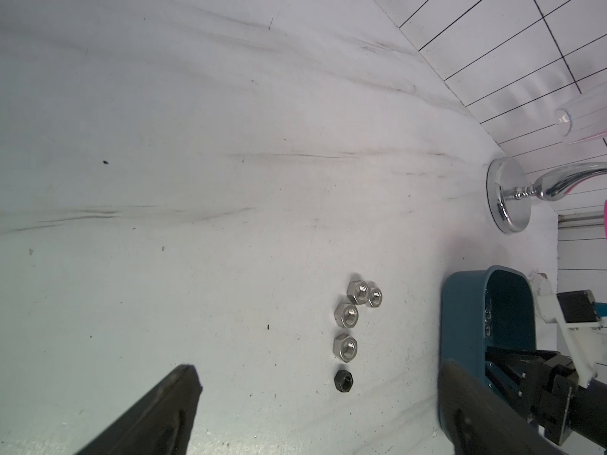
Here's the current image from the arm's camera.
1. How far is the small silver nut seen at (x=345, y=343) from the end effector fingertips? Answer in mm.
206 mm.
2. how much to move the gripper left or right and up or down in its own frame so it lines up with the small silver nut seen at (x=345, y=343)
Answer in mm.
43 mm right, then 148 mm down.
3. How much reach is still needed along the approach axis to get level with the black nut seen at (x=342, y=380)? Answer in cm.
11.0 cm.
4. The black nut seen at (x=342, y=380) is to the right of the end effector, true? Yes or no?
Yes.
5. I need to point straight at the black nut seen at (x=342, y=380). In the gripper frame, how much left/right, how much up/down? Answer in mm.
38 mm right, then 168 mm down.
